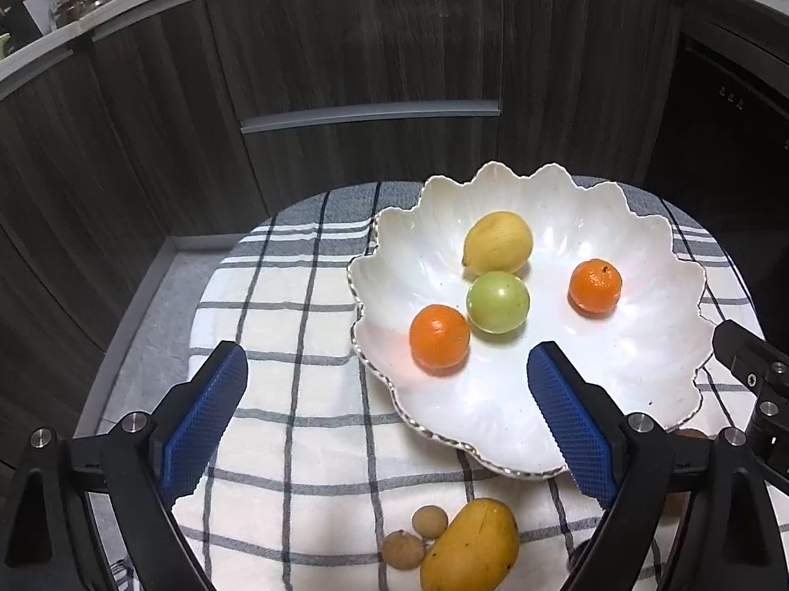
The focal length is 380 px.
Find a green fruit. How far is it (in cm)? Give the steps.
Position in the image: (497, 301)
Edges: (465, 303), (529, 303)
Span in the image = 529 - 465 = 64 px
True span ≈ 4.8 cm
Distance = focal length × true span / span in the image = 380 × 4.8 / 64 = 28.5 cm
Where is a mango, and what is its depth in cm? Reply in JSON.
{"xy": [469, 553], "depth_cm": 15.0}
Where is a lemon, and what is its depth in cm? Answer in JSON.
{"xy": [497, 243], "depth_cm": 30.2}
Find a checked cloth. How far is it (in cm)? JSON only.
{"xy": [292, 377], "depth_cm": 28.0}
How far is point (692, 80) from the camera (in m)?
0.520
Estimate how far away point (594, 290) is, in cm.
27.0
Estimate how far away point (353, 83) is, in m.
0.731
